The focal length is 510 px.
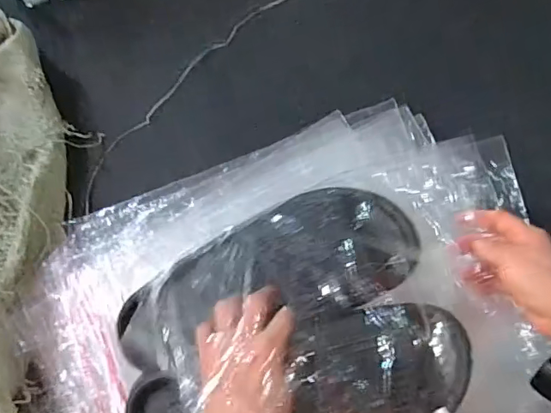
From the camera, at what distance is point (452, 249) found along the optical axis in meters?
0.463

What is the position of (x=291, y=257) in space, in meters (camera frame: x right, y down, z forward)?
(0.013, 0.042, 0.419)

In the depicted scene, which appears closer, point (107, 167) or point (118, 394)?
point (118, 394)

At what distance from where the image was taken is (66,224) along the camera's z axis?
0.522 m

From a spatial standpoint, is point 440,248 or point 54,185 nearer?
point 440,248

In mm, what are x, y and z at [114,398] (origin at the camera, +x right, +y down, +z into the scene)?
(-147, 176, 469)

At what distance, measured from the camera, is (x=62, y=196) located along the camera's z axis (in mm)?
531

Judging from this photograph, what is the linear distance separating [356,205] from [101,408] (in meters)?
0.295

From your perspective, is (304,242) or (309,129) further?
(309,129)

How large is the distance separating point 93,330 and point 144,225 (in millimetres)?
109

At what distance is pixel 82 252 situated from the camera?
0.507m

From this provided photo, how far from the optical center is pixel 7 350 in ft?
1.528

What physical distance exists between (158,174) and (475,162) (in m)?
0.339

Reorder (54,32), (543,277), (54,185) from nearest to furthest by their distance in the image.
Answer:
1. (543,277)
2. (54,185)
3. (54,32)

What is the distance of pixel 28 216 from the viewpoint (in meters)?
0.503

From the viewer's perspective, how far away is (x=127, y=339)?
1.499 ft

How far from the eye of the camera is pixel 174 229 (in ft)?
1.664

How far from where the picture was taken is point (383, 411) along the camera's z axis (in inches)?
14.45

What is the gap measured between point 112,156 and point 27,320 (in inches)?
7.51

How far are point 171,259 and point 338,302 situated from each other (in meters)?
0.173

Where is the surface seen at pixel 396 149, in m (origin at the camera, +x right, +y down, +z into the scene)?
(0.122, -0.058, 0.518)

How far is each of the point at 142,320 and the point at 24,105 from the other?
0.950 feet

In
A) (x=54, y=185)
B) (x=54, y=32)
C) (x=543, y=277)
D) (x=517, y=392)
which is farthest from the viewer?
(x=54, y=32)
